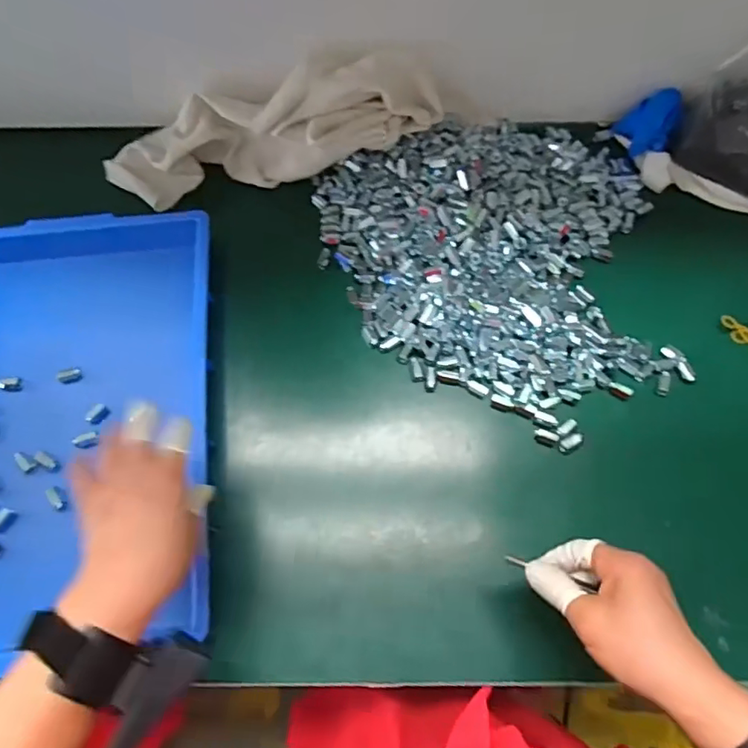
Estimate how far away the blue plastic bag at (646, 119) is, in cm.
64.3
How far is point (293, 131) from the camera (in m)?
0.576
